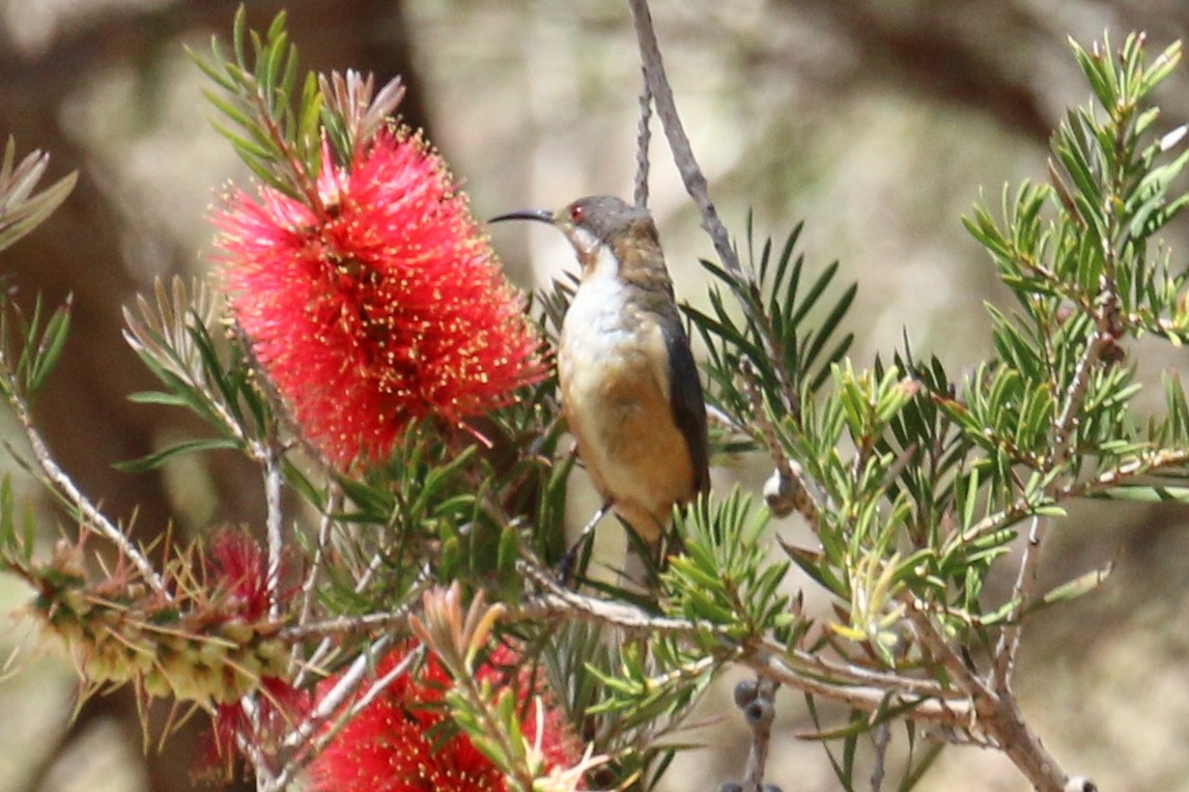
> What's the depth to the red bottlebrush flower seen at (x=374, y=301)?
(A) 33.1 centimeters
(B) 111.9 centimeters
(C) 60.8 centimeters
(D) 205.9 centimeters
(C)
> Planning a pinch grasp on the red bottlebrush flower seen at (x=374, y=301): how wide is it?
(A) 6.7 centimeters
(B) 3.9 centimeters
(A)
